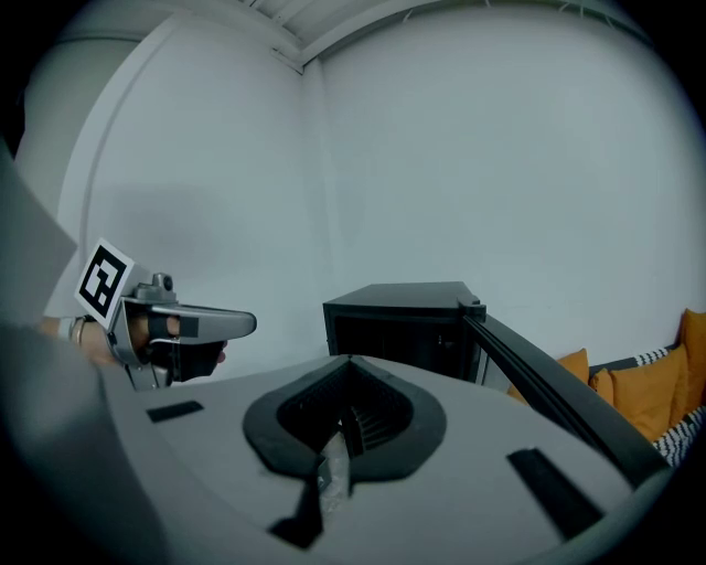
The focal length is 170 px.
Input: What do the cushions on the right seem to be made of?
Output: They seem to be made of fabric.
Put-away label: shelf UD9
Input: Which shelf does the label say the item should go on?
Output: Shelf UD9
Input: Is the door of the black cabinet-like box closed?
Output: No, its door is open.
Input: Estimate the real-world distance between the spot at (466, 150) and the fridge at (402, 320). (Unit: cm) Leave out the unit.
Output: 69.0
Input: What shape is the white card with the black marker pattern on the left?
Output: It is a square, seen tilted at an angle.
